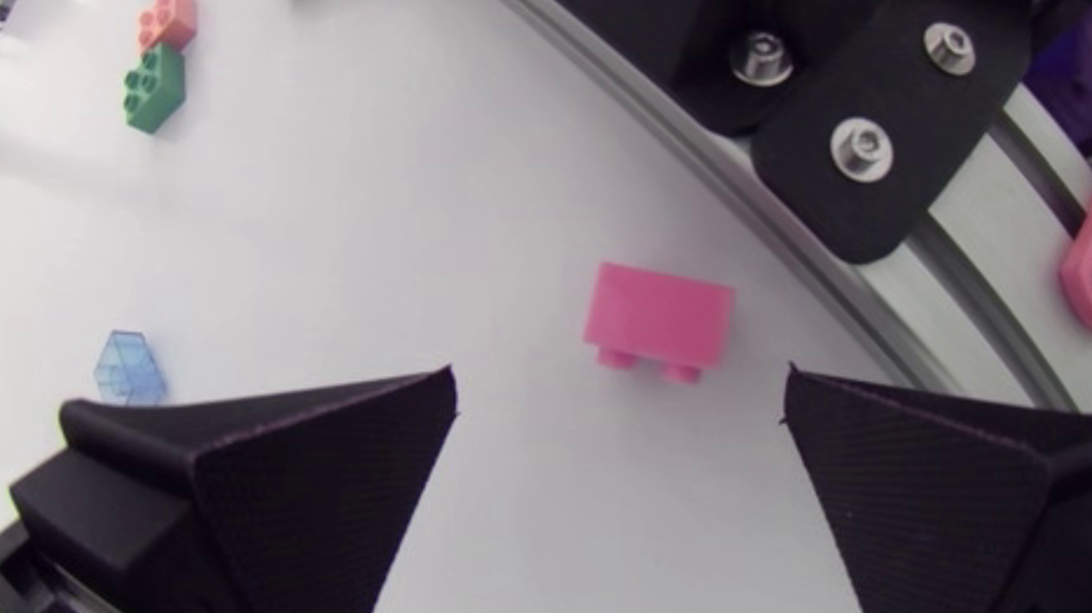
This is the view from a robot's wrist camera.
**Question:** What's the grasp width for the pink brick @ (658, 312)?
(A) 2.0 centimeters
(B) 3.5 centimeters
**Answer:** A

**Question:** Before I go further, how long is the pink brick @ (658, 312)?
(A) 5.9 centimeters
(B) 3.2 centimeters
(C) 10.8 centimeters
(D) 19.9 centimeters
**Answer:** B

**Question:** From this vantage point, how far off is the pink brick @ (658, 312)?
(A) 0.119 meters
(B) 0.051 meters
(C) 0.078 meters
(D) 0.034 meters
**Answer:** A

